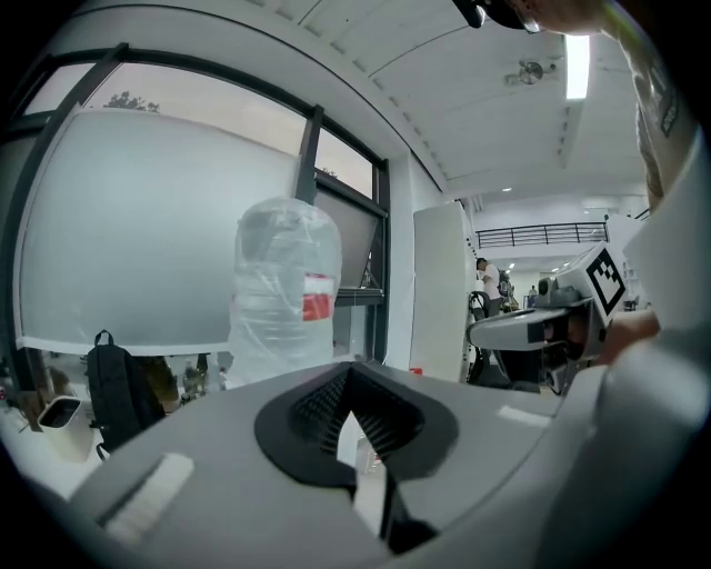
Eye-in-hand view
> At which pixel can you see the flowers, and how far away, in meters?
can't see any flowers
